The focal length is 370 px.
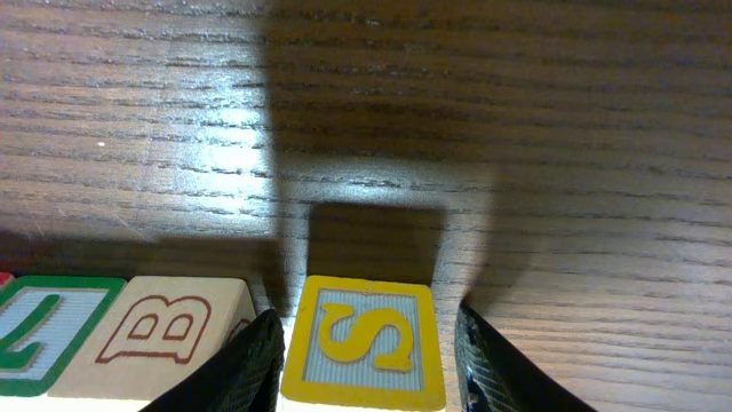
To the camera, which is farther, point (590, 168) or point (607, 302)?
point (607, 302)

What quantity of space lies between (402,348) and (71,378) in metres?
0.063

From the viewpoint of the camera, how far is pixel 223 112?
0.065 metres

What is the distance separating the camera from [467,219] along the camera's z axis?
0.252ft

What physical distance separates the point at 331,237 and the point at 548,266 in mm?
49

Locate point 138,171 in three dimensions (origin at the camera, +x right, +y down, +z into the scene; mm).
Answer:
(-45, -7, 73)

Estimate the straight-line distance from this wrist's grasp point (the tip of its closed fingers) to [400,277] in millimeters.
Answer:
21

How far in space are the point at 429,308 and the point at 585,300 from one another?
40 mm

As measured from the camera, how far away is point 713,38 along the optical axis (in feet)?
0.181

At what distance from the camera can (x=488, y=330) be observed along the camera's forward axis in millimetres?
78

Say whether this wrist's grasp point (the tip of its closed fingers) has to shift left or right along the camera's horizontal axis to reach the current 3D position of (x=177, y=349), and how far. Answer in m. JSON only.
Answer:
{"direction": "left", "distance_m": 0.037}

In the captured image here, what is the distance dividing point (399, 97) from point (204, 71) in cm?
3.3

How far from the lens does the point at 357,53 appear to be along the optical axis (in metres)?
0.059

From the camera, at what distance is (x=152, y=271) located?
90mm

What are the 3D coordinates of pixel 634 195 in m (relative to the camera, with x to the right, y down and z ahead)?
(0.053, -0.002, 0.072)

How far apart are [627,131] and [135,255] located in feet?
0.346

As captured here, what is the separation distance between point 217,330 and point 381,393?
36 mm

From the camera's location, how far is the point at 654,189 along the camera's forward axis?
7.0cm

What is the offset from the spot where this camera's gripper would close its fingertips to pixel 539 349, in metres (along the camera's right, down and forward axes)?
(0.049, 0.005, 0.007)

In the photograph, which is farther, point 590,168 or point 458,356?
point 458,356

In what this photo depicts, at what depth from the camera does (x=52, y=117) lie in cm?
6.7

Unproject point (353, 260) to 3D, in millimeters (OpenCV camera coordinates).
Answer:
(-2, 13, 85)

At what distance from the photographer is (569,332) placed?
9.7cm

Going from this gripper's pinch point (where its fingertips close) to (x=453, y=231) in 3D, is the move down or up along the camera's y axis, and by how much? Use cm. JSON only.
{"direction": "up", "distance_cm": 2.9}

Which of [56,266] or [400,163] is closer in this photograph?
[400,163]
